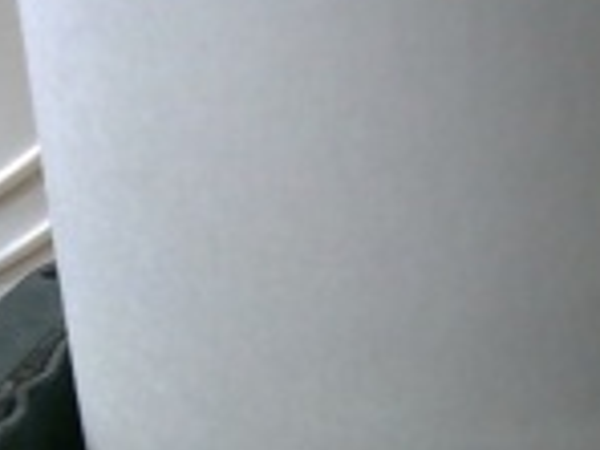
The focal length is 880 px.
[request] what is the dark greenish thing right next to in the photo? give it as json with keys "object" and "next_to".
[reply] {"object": "dark greenish thing", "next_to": "large pale grey surface"}
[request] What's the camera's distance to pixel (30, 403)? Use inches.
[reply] 2.9
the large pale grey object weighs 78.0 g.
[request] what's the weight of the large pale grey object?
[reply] 78.0 g
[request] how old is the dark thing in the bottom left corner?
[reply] can't tell from a photo
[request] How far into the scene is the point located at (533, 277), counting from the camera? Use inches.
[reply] 1.8
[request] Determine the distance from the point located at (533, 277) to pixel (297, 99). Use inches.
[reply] 0.6
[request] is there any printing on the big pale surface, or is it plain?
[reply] it's plain, no printing
